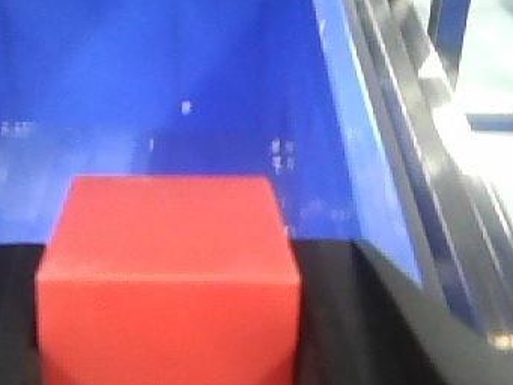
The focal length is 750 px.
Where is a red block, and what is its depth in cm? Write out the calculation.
Pixel: (169, 319)
Opposite edges: (36, 326), (298, 326)
Span in the image = 298 - 36 = 262 px
Physical span ≈ 3.3 cm
Distance from the camera = focal length * physical span / span in the image = 750 * 3.3 / 262 = 9.4 cm
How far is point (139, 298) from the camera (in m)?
0.093
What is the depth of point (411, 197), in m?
0.563
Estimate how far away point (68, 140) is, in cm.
61.0
